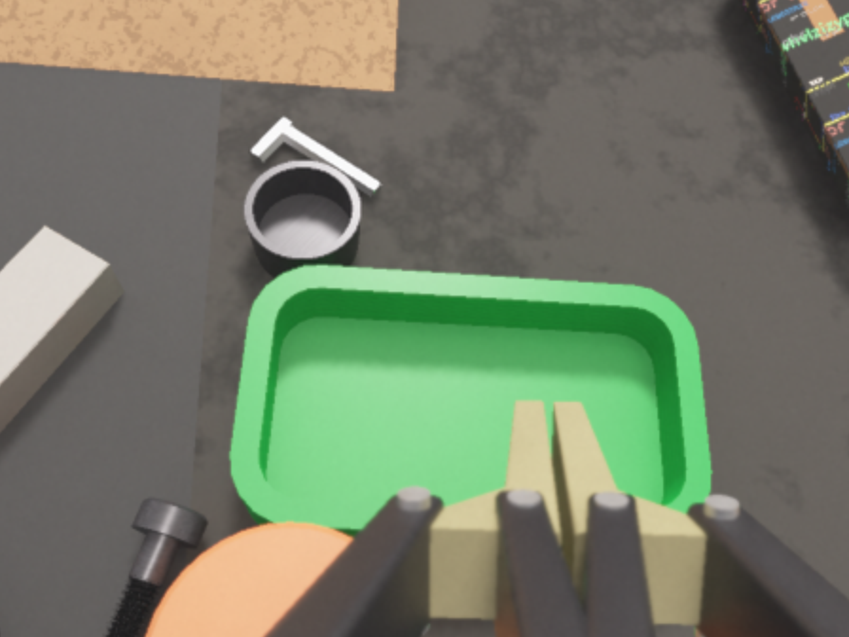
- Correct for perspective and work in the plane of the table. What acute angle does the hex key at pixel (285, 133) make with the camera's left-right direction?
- 34°
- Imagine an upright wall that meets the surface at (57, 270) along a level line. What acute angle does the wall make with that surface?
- 90°
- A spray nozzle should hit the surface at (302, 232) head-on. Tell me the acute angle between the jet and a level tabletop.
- 90°
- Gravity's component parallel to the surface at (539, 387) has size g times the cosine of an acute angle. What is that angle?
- 90°
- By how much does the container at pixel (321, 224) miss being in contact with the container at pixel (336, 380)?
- 0.007 m
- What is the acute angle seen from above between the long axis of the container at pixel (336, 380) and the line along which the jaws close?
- 1°
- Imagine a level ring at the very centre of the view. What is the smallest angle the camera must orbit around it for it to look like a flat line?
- 65°
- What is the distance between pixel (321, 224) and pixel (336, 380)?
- 0.057 m
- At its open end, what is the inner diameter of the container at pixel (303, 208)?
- 0.032 m
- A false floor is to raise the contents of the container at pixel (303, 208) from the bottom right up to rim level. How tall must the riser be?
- 0.016 m
